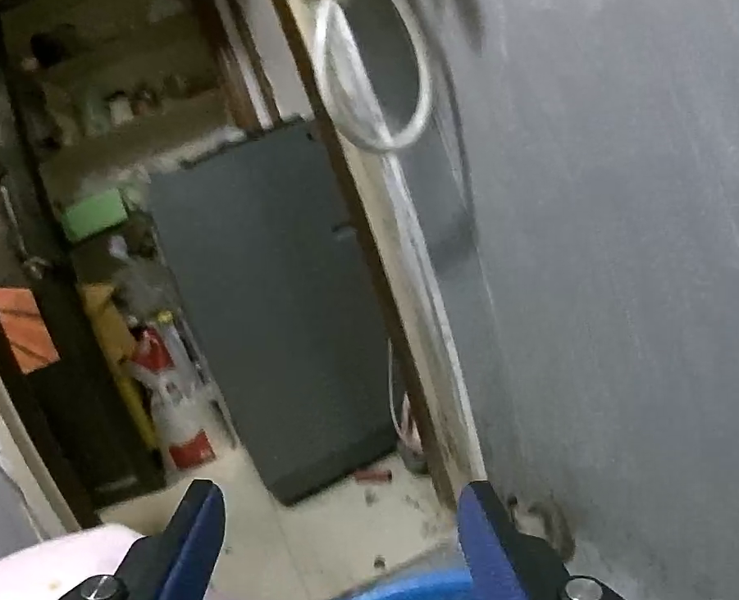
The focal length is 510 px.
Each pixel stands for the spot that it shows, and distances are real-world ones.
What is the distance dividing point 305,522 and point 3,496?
709 mm

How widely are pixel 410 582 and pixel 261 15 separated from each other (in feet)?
5.584

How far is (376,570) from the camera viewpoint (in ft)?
2.926

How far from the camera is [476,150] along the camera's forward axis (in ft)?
2.382

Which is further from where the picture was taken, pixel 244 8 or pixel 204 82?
pixel 204 82

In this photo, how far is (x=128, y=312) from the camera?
5.248ft

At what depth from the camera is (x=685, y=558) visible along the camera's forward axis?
528mm

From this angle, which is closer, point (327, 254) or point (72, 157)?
point (327, 254)

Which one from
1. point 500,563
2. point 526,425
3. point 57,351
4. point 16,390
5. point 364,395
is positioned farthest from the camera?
point 57,351

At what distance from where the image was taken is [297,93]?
147.8cm

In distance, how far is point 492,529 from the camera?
0.095 meters

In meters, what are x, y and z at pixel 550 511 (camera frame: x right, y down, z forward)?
(0.342, 0.379, 0.831)

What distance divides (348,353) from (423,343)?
0.369 metres

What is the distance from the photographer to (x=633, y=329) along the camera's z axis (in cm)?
55.0

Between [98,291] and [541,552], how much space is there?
1.673 meters

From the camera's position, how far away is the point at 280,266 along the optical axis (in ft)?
3.667

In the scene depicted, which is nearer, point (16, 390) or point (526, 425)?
point (16, 390)

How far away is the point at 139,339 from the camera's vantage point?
5.173ft

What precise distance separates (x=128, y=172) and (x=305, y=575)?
1604 mm

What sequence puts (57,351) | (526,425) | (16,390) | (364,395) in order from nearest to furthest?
1. (16,390)
2. (526,425)
3. (364,395)
4. (57,351)

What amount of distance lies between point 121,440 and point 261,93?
133.6cm

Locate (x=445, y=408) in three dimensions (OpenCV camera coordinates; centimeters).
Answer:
(13.8, 19.2, 88.2)

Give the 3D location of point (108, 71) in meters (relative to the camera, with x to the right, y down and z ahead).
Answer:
(-1.034, -0.973, 1.717)
